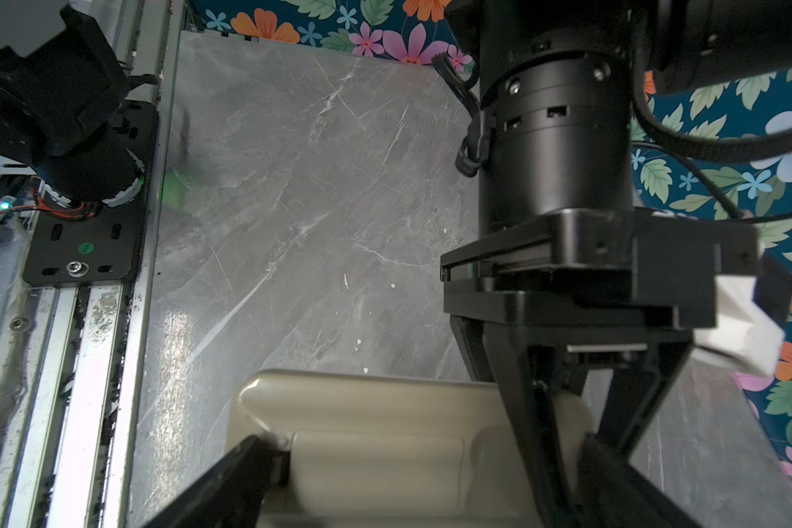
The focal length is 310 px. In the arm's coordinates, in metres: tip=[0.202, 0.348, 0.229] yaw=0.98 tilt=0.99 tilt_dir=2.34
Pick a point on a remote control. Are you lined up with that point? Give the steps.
Remote control: pixel (363, 413)
Where the gripper would land if lowered vertically: (408, 450)
Gap right in the image ≈ -0.015 m
Gap up in the image ≈ 0.010 m
Image right, in the arm's axes = (cos(yaw), sin(yaw)) = (cos(0.98), sin(0.98)) = (0.557, 0.830)
Image up, in the arm's axes = (-sin(yaw), cos(yaw)) = (-0.830, 0.557)
Move = gap right · image right + gap up · image up = -0.015 · (0.557, 0.830) + 0.010 · (-0.830, 0.557) = (-0.017, -0.007) m
Target = tip + move = (0.202, 0.348) + (-0.017, -0.007) = (0.185, 0.341) m
Distance to move = √((-0.017)² + (-0.007)²) = 0.018 m
Lined up (within 0.02 m)? 0.018 < 0.02, so yes
